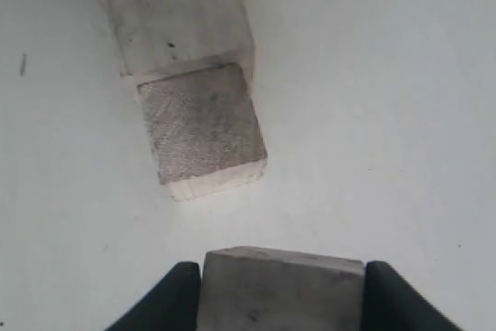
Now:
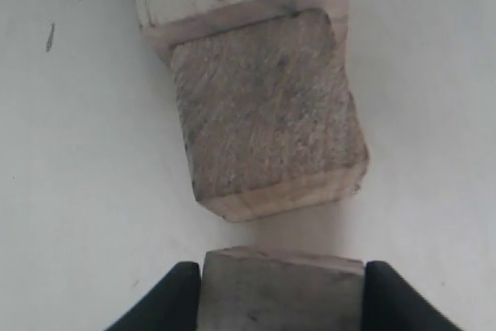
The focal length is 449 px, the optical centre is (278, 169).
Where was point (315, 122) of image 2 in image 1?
[235, 134]
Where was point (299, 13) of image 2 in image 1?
[223, 66]
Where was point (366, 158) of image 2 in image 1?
[266, 156]
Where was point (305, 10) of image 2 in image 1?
[227, 64]
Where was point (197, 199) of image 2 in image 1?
[162, 184]
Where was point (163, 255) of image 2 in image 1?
[127, 226]
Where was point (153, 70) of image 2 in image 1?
[111, 91]
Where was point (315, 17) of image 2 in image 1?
[233, 69]
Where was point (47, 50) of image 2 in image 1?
[21, 74]
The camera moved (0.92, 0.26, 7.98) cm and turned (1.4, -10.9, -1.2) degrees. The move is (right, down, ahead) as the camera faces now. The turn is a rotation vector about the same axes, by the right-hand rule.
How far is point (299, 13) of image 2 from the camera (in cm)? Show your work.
Same point in image 1: (223, 66)
Lens distortion: small
With the camera's turn undone = (223, 66) rotated by (-1.4, 10.9, 1.2) degrees = (311, 78)
Disparity in y = 78 - 13 = 65 px
Pixels from centre = 78 - 169 = -91 px
Depth = (focal length · move down - pixels from centre · move ahead) / disparity = (449 · 0.26 - (-91) · 7.98) / 65 = (116.74 - (-726.18)) / 65 = 842.92 / 65 = 13.0 cm
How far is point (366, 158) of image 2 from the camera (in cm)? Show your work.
Same point in image 1: (266, 156)
Lens distortion: small
With the camera's turn undone = (266, 156) rotated by (-1.4, 10.9, 1.2) degrees = (352, 168)
Disparity in x = 352 - 366 = -14 px
Pixels from centre = 352 - 278 = 74 px
Depth = (focal length · move right - pixels from centre · move ahead) / disparity = (449 · 0.92 - 74 · 7.98) / (-14) = (413.08 - 590.52) / (-14) = -177.44 / (-14) = 12.7 cm
